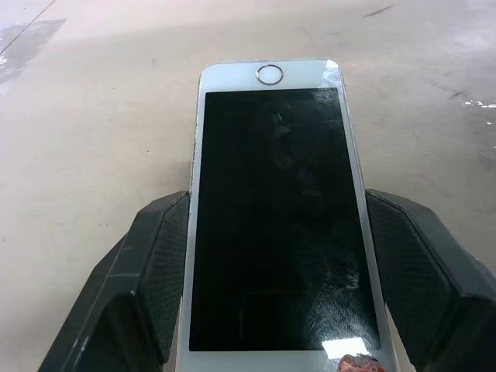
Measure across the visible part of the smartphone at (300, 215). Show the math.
Actual size ≈ 5.5 cm
Edge pixels: (189, 215), (368, 215)
Size in pixels = 368 − 189 = 179 px
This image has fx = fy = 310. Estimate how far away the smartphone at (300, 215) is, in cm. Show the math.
Distance from the camera = focal length × actual size ÷ size in pixels = 310 × 5.5 ÷ 179 = 9.5 cm
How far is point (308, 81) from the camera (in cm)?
11.8
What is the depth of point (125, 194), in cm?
12.5
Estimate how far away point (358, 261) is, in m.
0.09
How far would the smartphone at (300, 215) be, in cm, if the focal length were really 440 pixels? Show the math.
Distance from the camera = focal length × actual size ÷ size in pixels = 440 × 5.5 ÷ 179 = 13.5 cm
